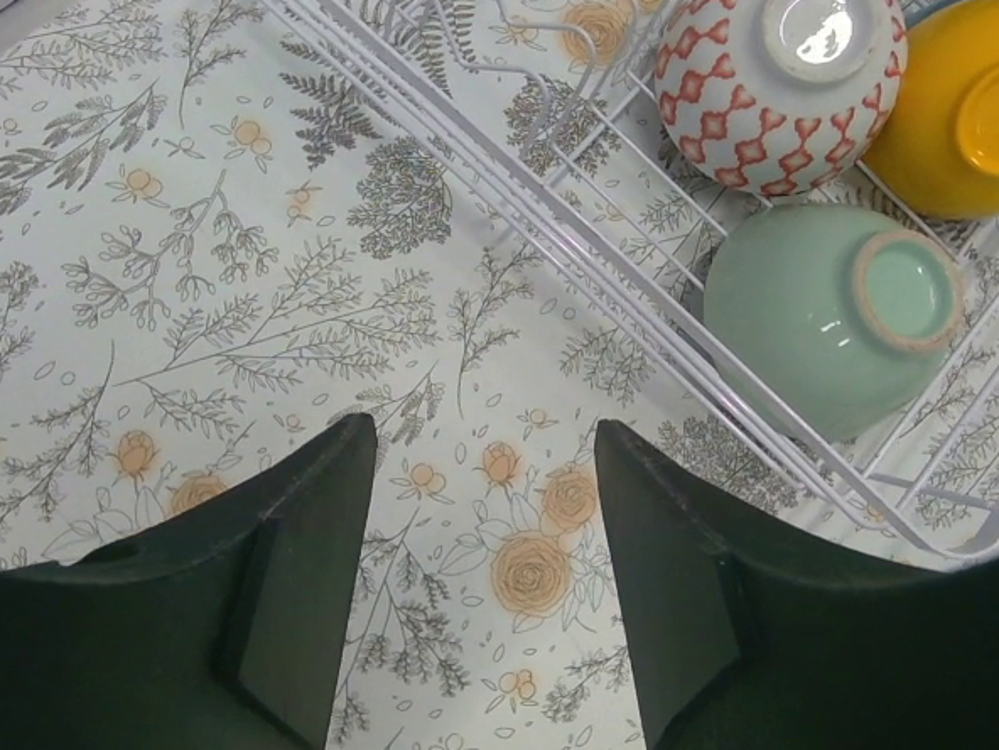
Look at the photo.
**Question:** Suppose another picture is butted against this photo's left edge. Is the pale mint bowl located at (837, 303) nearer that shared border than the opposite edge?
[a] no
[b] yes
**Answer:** a

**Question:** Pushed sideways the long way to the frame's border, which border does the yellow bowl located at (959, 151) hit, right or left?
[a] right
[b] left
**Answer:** b

